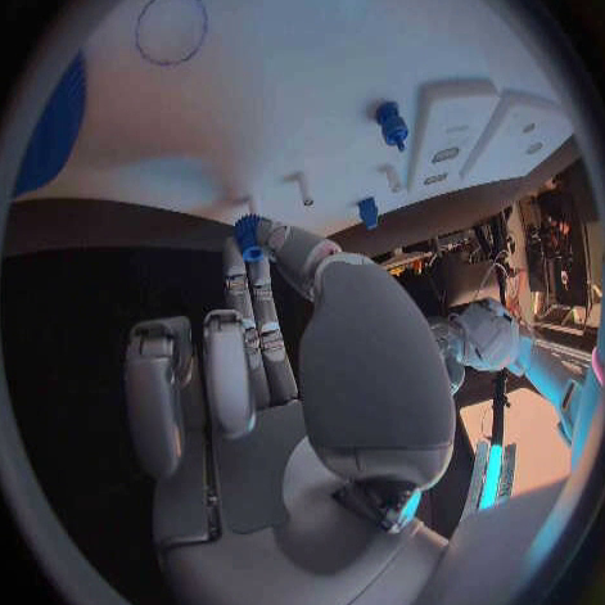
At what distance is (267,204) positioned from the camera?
141mm

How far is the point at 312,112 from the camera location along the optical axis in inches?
2.65

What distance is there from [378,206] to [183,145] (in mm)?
208

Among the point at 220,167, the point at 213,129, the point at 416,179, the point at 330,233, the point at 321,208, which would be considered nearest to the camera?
the point at 213,129

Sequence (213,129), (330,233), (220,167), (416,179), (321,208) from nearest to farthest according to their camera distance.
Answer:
1. (213,129)
2. (220,167)
3. (416,179)
4. (321,208)
5. (330,233)

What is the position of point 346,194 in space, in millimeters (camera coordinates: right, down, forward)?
(44, -86, 157)

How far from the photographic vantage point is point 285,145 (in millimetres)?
85

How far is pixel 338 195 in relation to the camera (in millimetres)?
156

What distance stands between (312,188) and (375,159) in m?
0.055

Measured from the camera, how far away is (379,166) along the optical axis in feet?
0.390

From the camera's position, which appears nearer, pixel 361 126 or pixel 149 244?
pixel 361 126

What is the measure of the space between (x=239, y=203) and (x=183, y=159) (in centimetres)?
6.0

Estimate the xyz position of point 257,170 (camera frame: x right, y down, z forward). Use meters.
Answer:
(-0.029, -0.069, 0.098)

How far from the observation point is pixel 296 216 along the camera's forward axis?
6.97 inches

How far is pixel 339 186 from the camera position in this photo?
0.142 m

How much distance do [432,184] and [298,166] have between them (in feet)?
0.491

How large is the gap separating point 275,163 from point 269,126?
27 mm

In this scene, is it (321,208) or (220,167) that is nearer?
(220,167)

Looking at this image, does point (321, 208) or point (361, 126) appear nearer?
point (361, 126)

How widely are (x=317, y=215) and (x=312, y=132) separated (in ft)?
0.353

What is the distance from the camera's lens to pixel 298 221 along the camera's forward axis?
0.190 meters

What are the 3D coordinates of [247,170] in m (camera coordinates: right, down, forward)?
(-0.035, -0.068, 0.095)

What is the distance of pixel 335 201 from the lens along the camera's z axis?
16.4cm
